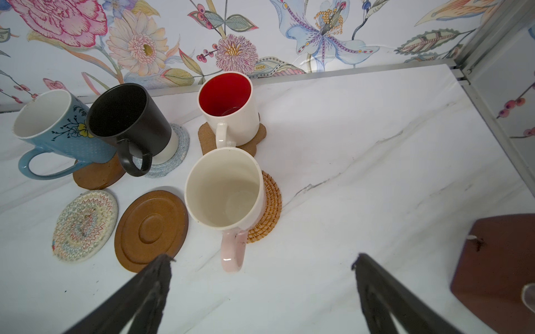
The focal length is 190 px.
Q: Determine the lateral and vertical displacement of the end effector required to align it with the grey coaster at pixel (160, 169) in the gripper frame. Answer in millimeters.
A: Move the gripper 178 millimeters left and 72 millimeters down.
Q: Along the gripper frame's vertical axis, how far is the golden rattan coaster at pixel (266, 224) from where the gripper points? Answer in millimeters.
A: Go 107 millimeters down.
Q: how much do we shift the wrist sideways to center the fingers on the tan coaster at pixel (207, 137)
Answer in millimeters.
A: From here, 102 millimeters left.
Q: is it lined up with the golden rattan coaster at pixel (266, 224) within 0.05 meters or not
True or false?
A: false
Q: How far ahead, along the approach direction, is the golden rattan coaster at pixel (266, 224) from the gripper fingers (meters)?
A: 0.138 meters forward.
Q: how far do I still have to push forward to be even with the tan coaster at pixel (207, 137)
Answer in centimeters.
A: The tan coaster at pixel (207, 137): 26.0 centimeters.
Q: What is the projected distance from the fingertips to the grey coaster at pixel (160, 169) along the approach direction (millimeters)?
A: Estimated 221 millimeters.
